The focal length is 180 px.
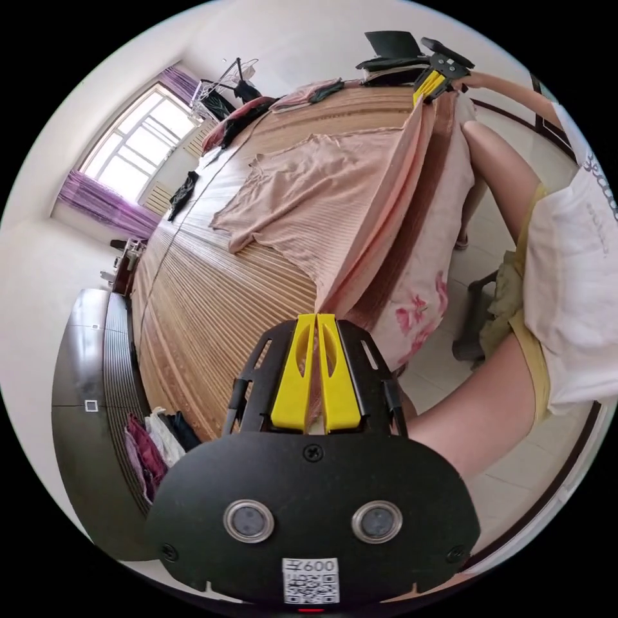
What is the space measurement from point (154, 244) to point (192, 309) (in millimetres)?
1273

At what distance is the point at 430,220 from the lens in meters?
0.29

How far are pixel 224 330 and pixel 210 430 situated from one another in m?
0.30

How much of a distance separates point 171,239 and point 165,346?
0.73 meters

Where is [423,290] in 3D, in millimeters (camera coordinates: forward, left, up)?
(304, -210, 44)

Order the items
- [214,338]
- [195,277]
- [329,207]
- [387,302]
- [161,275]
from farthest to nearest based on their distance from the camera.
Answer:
[161,275]
[195,277]
[214,338]
[329,207]
[387,302]

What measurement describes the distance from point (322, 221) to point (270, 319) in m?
0.26

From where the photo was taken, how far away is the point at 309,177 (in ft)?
1.49

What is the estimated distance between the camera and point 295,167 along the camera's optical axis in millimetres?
505

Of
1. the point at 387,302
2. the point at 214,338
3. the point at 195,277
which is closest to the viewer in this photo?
the point at 387,302

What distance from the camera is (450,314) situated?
767 mm

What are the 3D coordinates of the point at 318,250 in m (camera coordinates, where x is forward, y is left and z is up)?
(0.381, -0.014, 0.138)

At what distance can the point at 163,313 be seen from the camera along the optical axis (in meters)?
0.70

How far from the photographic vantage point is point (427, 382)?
2.470 feet

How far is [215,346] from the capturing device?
0.47 metres

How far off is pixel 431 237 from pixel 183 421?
89.4 centimetres

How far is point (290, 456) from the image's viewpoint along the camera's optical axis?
0.04 meters

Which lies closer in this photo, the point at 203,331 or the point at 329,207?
the point at 329,207

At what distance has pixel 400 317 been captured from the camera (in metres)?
0.30

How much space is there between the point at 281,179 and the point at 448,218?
20.45 inches

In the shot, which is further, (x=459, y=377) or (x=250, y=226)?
(x=459, y=377)

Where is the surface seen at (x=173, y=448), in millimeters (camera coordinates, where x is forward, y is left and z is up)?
(326, 385, -374)
